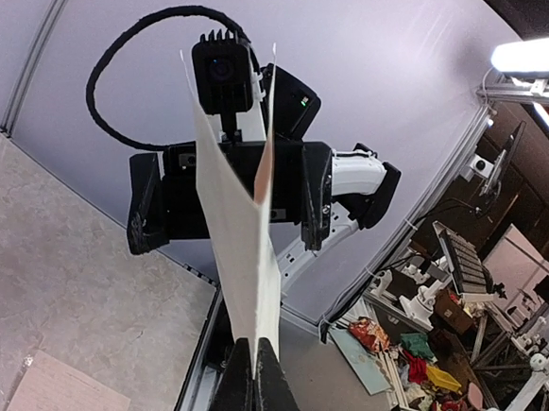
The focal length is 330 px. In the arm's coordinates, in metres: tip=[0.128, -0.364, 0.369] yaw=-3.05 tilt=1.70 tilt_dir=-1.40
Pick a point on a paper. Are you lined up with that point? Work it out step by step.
Paper: pixel (52, 386)
Going straight down, the gripper lands: below the image
Error right in the image ≈ -0.072 m
Error up in the image ≈ 0.144 m
Image right, in the arm's axes = (cos(yaw), sin(yaw)) = (cos(-3.05), sin(-3.05)) = (-0.996, -0.091)
Image up, in the arm's axes = (-sin(yaw), cos(yaw)) = (0.091, -0.996)
Move = error right × image right + error up × image up = -0.072 × (-0.996, -0.091) + 0.144 × (0.091, -0.996) = (0.085, -0.137) m
Target = tip + move = (0.128, -0.364) + (0.085, -0.137) = (0.213, -0.501) m
Distance to move = √(0.085² + (-0.137)²) = 0.161 m
Lined up (within 0.02 m)? 0.161 ≥ 0.02, so no
